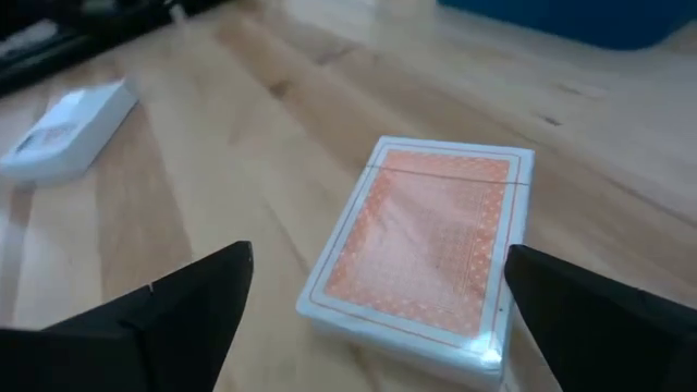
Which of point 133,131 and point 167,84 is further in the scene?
point 167,84

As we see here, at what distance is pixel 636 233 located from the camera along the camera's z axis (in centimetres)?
12.0

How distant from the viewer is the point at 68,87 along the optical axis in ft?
1.060

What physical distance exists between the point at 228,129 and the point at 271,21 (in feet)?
0.491

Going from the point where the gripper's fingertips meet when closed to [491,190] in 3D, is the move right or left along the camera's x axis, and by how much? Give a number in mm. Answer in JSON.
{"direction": "right", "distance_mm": 39}

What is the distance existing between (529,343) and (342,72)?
187 millimetres

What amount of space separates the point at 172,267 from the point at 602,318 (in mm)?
156

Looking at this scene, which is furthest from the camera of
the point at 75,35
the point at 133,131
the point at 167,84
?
the point at 75,35

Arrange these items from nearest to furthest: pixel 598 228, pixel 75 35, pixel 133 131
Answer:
pixel 598 228, pixel 133 131, pixel 75 35

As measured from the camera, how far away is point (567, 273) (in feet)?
0.273

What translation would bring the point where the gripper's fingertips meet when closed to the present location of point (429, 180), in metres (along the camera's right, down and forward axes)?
(0.020, -0.025, 0.023)

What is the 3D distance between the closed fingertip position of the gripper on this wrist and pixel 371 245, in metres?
0.011

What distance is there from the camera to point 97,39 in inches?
15.61

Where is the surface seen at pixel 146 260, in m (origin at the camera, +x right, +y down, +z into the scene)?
(-0.094, 0.029, 0.164)

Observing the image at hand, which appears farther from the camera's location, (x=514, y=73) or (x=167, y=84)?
(x=167, y=84)

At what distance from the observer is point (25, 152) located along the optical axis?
0.747 ft

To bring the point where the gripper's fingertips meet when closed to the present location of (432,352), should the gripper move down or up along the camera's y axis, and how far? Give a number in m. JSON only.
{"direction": "down", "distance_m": 0.023}

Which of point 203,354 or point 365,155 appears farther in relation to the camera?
point 365,155

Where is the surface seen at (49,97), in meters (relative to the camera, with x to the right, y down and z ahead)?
(-0.271, -0.091, 0.318)

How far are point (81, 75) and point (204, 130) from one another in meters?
0.212

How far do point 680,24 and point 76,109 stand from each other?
375 mm

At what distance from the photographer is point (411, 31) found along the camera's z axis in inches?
9.69

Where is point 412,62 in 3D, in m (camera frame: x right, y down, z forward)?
(0.040, -0.084, 0.219)

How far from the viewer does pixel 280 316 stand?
131 millimetres

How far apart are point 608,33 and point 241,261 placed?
220 mm

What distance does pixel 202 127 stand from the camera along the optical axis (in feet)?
0.745

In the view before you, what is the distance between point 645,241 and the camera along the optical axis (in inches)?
4.65
